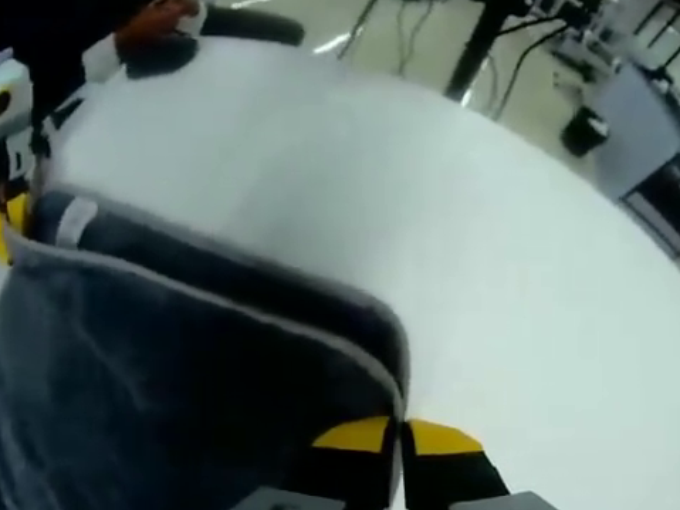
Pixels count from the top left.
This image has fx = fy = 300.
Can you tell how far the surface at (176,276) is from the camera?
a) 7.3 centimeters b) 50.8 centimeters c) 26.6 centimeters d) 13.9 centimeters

d)

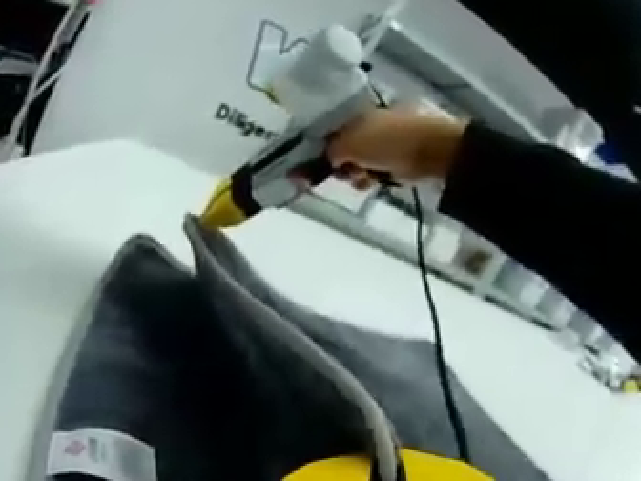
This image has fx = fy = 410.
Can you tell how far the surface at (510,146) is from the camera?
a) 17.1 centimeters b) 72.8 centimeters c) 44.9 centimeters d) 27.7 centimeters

d)

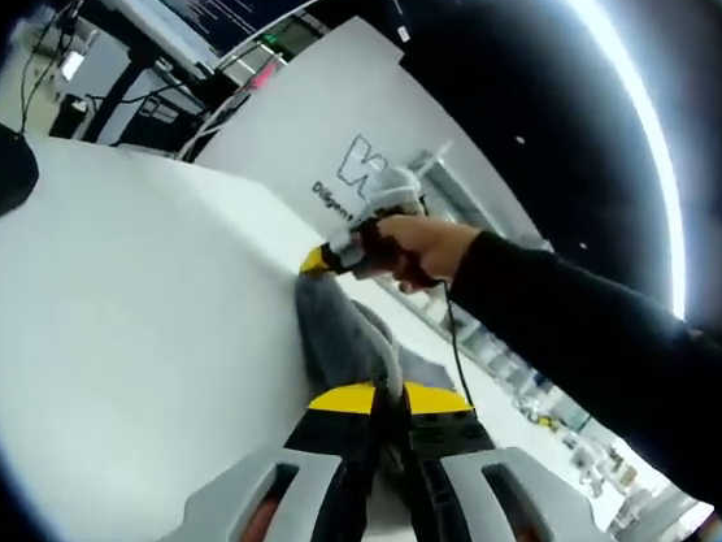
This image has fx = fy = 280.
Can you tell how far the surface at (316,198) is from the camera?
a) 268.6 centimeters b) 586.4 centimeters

a)

